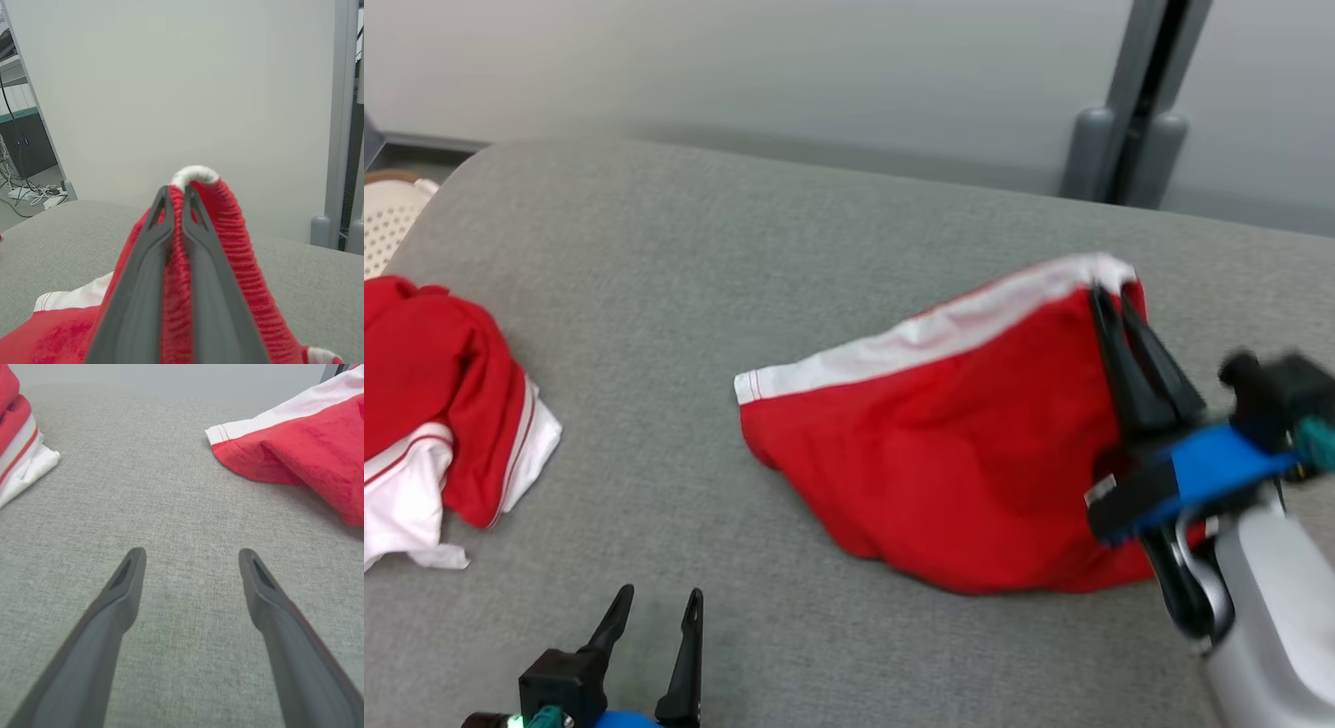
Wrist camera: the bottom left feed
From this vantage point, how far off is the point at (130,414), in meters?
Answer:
0.27
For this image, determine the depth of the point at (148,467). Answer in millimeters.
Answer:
200
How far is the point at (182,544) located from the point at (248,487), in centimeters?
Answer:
7
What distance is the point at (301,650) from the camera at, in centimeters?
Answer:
6
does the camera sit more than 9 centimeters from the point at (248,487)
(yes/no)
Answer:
yes
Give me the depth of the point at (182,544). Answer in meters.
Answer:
0.15
